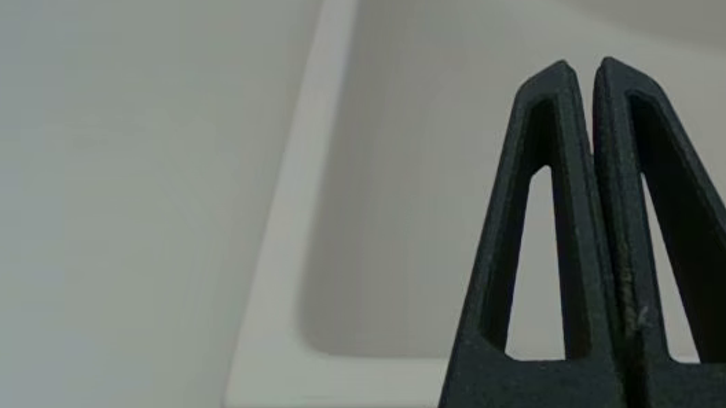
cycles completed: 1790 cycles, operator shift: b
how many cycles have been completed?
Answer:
1790 cycles have been completed.
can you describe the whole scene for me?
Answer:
a black two-fingered gripper comes in from the lower right, with its fingers close together and long openings through them. behind it is a pale, shallow tray or basin with a raised rim and a rounded corner. to the left is a plain, pale grey-green surface.
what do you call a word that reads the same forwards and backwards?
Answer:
it's called a palindrome, like 'level'.
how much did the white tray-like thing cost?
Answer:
can't tell from a photo
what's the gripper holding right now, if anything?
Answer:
nothing that i can see
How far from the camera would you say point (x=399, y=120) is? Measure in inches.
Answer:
roughly 13.8 in
